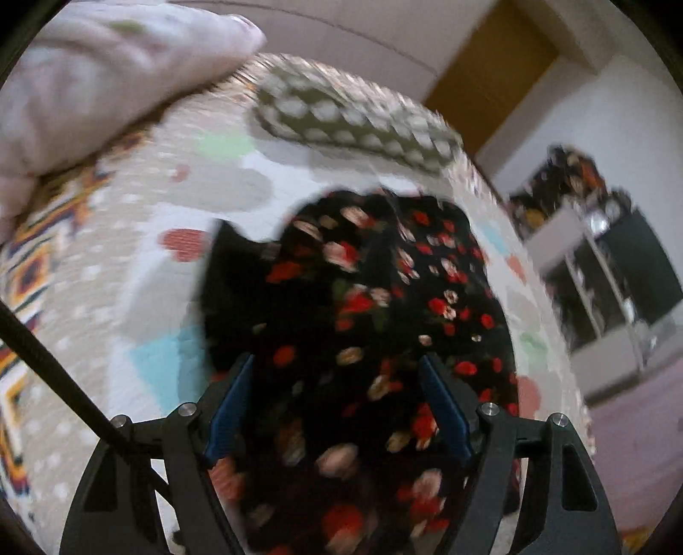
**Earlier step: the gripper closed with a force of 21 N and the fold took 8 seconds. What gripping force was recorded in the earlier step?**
21 N

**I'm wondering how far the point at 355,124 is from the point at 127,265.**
Approx. 37.1 cm

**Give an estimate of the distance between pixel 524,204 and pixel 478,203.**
Approx. 182.6 cm

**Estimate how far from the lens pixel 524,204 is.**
Approx. 180.4 cm

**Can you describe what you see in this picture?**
A dark floral garment lies on a bed with patterned bedding, with a two-fingered gripper in front of it and a cluttered shelf in the background.

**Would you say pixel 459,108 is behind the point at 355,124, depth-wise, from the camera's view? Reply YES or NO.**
YES

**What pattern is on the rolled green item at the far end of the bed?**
It has pale polka dots.

